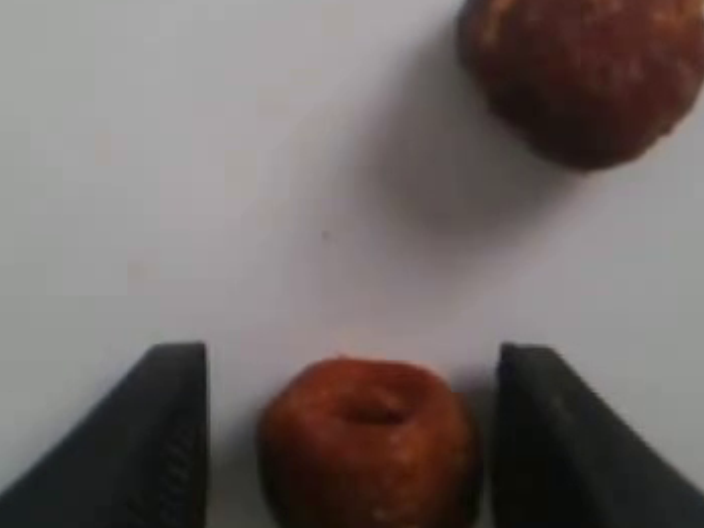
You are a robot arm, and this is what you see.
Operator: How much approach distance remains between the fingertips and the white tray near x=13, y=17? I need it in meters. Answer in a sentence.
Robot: Along where the gripper points, the separation between its tips and the white tray near x=13, y=17 is 0.023 meters.
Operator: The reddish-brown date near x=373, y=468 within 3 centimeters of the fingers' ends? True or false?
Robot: True.
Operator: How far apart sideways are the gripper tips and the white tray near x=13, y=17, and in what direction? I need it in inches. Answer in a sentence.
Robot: Relative to the jaws, the side-to-side position of the white tray near x=13, y=17 is 1.7 inches to the left.
